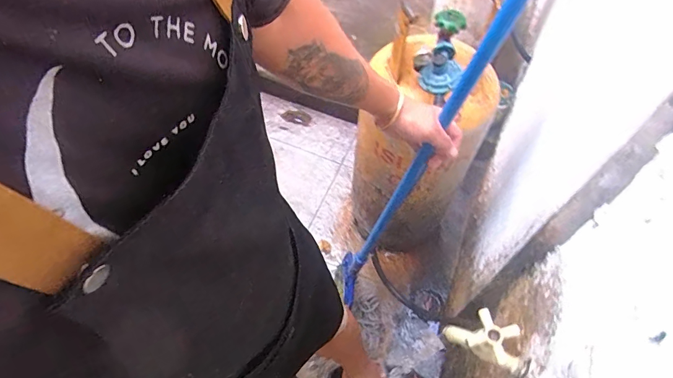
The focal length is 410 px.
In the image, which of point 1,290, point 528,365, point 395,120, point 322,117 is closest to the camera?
point 1,290

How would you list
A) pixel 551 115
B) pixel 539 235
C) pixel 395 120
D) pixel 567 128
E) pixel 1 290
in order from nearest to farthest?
pixel 1 290
pixel 395 120
pixel 539 235
pixel 567 128
pixel 551 115

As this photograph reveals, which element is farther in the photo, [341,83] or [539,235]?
[539,235]

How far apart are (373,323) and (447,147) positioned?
30.51 inches

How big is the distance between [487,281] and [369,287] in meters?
0.476

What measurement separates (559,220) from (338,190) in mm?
930

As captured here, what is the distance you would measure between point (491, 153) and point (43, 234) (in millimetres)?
1457

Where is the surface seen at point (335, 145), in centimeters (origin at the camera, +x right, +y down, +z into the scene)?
(0.0, -16.3, 157.3)

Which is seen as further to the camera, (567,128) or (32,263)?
(567,128)

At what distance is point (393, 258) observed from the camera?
4.373ft

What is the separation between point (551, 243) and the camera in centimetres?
65.9

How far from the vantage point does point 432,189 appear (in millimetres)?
1020

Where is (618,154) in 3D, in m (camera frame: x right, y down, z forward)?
(0.349, -0.042, 0.510)

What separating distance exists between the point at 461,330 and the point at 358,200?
78.4 cm

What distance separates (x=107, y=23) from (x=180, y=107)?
54 mm

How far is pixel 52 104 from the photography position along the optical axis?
6.53 inches

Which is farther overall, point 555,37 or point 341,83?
point 555,37

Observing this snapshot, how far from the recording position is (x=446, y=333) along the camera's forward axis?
50.2cm

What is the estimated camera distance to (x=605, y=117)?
727 mm

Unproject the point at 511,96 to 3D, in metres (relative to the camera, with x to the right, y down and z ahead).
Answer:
(0.596, -0.313, 1.410)

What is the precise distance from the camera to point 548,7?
1.272 metres

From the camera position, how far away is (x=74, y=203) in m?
0.179

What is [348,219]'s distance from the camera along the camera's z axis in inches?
56.99
